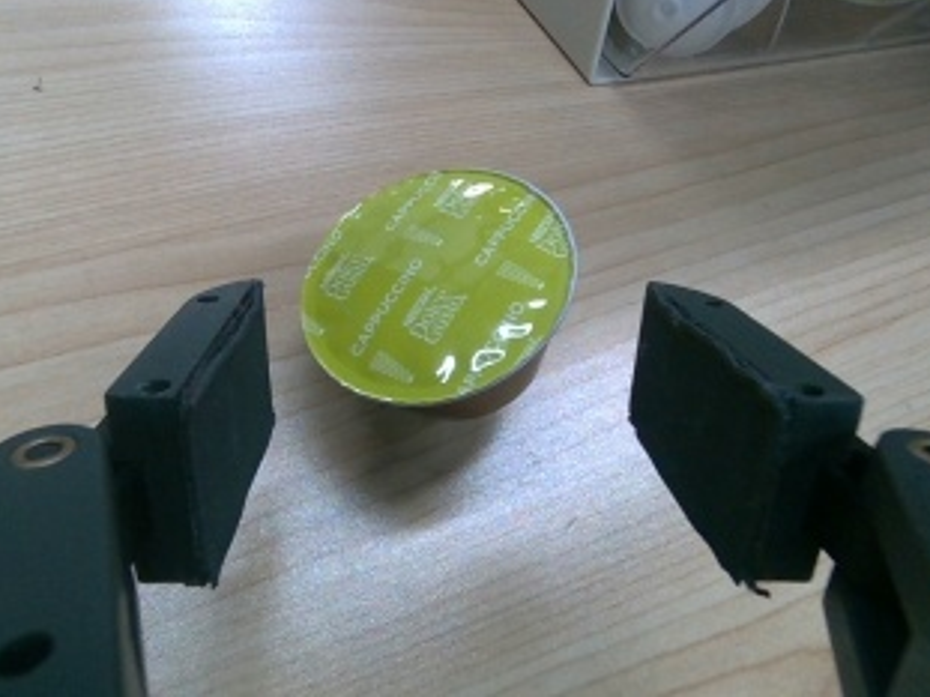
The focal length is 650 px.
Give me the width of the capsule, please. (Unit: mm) About 52 mm
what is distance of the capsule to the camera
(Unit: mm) About 119 mm
